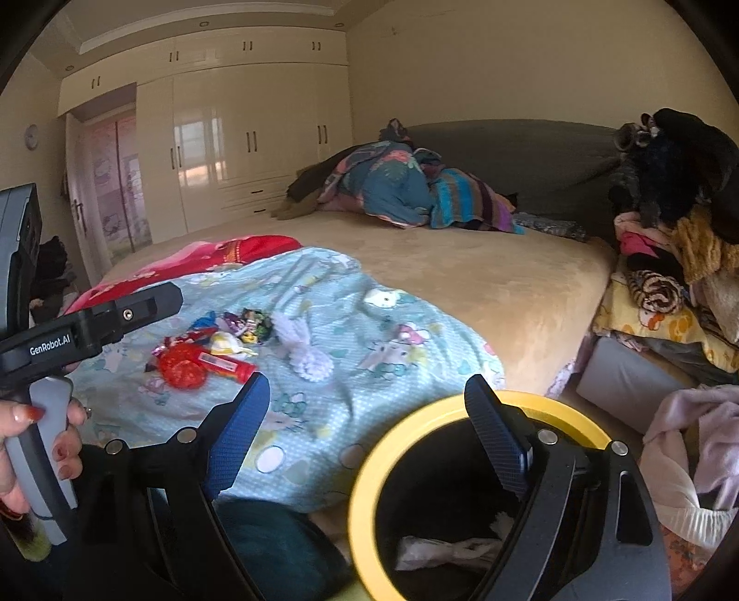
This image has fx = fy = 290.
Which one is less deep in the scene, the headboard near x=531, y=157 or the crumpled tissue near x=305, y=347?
the crumpled tissue

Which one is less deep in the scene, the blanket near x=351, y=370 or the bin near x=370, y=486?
the bin

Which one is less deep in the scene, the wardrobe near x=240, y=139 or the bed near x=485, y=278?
the bed

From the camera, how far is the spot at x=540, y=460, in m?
0.062 m

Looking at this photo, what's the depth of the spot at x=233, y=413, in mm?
86 mm

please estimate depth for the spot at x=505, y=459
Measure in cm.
7.4 cm

